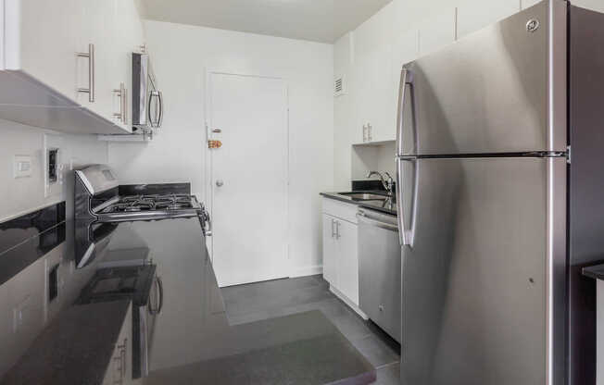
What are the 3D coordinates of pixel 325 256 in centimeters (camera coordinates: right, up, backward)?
(22, -60, -318)

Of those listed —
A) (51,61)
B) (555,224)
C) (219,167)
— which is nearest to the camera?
(51,61)

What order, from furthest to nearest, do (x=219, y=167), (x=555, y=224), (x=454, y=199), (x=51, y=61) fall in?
(x=219, y=167)
(x=454, y=199)
(x=555, y=224)
(x=51, y=61)

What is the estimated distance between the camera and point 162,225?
5.28 ft

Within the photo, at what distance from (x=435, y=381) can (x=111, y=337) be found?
153cm

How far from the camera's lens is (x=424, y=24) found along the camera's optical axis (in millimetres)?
2186

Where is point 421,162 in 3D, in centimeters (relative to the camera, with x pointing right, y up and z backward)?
(56, 14, -159)

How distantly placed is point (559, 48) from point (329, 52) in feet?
8.94

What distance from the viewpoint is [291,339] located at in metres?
0.52

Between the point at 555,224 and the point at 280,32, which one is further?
the point at 280,32

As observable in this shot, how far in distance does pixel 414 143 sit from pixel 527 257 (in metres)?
0.69

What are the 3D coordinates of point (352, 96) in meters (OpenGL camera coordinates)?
(0.47, 0.90, -3.18)

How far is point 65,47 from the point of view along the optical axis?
0.74 meters

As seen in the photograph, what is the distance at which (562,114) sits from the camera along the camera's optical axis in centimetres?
111

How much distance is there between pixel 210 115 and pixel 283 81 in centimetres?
82

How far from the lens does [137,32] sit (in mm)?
2078

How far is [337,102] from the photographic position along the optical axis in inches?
138

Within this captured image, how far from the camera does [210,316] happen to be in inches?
24.0

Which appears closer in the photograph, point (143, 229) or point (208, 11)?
point (143, 229)

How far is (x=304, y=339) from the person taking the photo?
52 centimetres

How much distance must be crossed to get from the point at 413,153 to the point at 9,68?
4.91 ft

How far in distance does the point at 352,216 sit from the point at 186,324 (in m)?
2.15

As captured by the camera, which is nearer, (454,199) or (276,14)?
(454,199)
